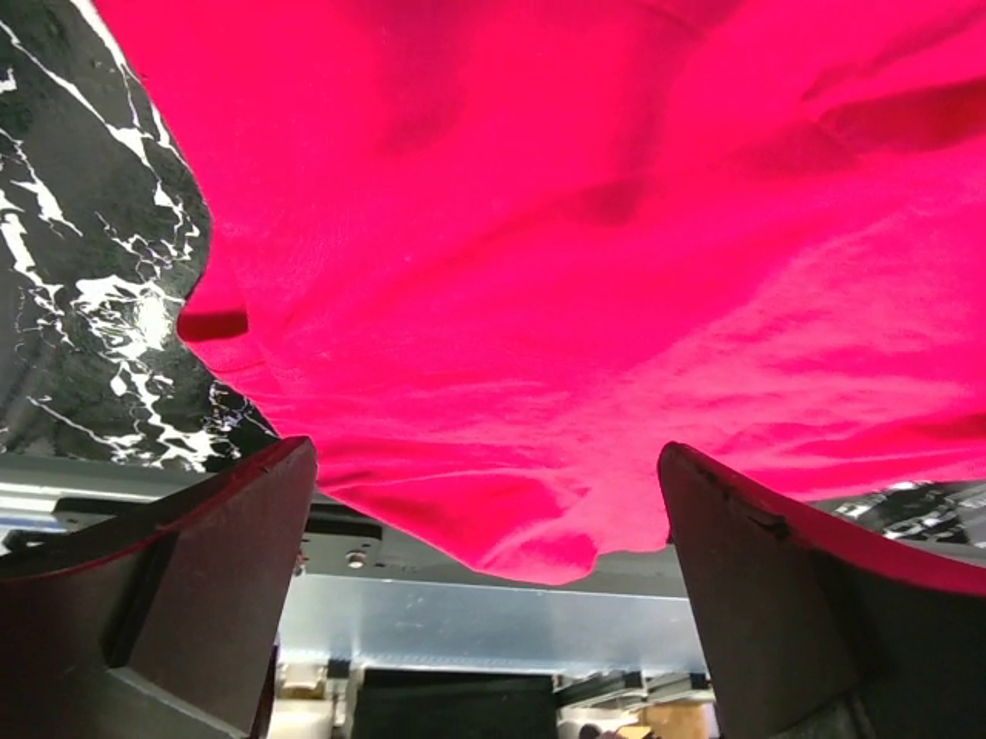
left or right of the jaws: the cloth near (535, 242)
Looks like right.
